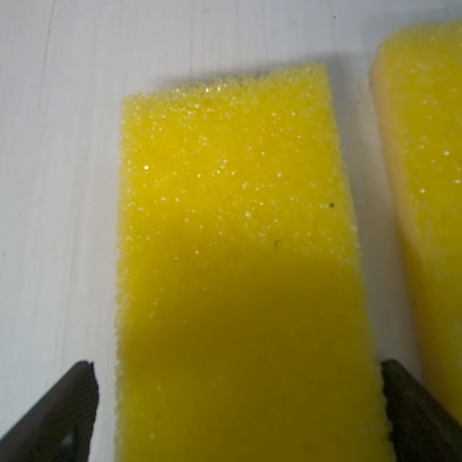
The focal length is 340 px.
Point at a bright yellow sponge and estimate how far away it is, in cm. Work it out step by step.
Pixel: (250, 401)
Opposite edges: (118, 314), (361, 279)
Size in the image = √((361 - 118)² + (314 - 279)²) = 246 px
Actual size ≈ 6.7 cm
Distance from the camera = focal length × actual size / size in the image = 340 × 6.7 / 246 = 9.3 cm
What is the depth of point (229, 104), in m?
0.108
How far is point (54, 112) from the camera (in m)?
0.145
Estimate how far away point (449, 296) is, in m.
0.084
